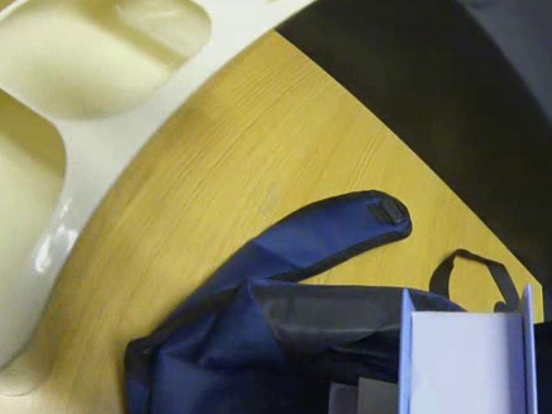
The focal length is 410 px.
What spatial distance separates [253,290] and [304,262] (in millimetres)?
88

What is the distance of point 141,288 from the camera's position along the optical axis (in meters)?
0.257

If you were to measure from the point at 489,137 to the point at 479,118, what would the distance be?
1.27 inches

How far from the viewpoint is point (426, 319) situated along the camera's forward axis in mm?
98

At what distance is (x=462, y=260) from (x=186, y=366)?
1.252 feet

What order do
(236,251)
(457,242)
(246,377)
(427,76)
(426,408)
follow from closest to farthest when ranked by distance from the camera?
1. (426,408)
2. (246,377)
3. (236,251)
4. (427,76)
5. (457,242)

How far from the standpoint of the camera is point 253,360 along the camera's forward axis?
22.5cm

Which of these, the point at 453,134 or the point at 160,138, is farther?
the point at 453,134

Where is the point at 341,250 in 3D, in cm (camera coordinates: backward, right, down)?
(-34.6, 5.8, 4.3)

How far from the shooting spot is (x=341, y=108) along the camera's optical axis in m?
0.461

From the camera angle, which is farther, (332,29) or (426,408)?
(332,29)

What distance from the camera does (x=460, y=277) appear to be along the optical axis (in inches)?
17.18

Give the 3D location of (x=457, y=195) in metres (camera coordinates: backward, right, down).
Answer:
(-0.508, 0.243, -0.023)

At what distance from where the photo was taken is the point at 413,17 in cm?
35.5

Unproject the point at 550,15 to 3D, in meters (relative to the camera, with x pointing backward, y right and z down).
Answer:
(-0.289, 0.219, -0.234)

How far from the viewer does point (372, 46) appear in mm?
399

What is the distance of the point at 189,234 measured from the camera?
0.294 m

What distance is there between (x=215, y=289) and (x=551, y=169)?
1.300ft

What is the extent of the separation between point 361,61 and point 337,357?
34.4 cm

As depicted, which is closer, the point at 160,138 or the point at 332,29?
the point at 160,138

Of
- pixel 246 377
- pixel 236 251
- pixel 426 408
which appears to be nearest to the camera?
pixel 426 408

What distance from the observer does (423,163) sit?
1.665ft

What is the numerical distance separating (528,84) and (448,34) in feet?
0.335
